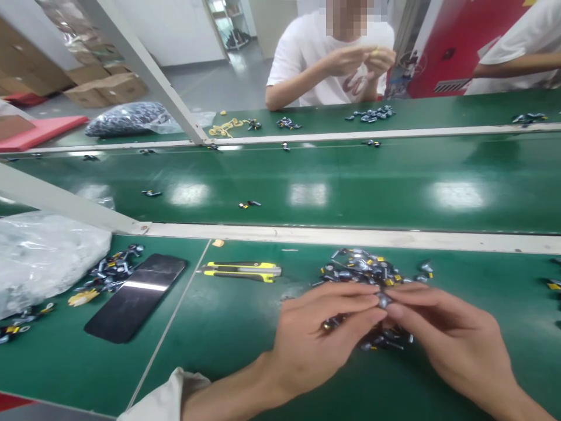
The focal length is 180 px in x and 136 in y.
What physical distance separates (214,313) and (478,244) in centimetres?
46.3

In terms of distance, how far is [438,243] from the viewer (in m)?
0.290

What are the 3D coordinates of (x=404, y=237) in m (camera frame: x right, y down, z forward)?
(0.227, 0.067, 0.310)

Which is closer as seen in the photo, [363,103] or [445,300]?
[445,300]

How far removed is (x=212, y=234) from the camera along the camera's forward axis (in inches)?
15.63

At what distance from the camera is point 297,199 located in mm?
3605

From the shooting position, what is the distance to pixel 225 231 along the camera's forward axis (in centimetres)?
39.6

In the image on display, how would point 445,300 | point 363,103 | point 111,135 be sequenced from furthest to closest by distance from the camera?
point 111,135, point 363,103, point 445,300

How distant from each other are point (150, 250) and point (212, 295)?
19.7 centimetres

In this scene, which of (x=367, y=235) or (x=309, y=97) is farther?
(x=309, y=97)

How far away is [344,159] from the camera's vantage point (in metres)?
1.828

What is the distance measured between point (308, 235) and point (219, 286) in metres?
0.192

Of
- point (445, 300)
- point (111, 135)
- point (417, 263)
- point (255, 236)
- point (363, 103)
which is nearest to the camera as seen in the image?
point (445, 300)

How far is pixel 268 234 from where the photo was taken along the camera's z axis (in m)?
0.367

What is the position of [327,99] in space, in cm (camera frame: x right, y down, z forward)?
(20.6, -63.8, 78.8)

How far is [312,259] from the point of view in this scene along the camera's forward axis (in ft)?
1.027

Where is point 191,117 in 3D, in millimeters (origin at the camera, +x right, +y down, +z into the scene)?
(-272, -383, 601)

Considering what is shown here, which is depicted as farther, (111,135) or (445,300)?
(111,135)

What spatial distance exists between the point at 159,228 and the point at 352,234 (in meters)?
0.425

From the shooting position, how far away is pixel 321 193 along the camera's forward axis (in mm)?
3055

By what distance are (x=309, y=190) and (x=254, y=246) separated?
290.1 centimetres

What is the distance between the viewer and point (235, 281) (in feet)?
1.017

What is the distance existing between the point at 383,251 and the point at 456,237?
13.5 cm
